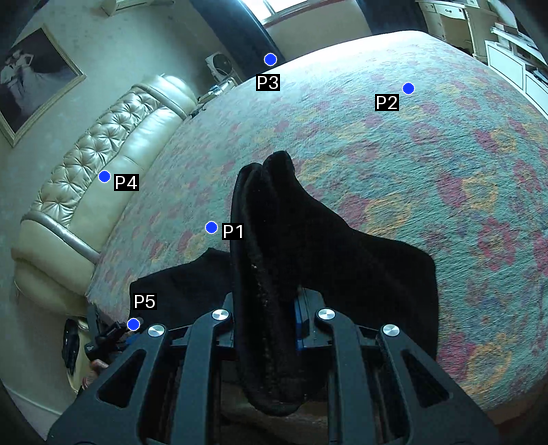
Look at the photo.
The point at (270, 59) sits 89 inches from the camera.
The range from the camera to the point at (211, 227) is 19 inches.
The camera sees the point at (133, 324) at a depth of 13 inches.
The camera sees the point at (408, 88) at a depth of 16 inches.
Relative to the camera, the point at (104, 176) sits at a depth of 38 inches.
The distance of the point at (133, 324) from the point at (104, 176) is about 45 inches.
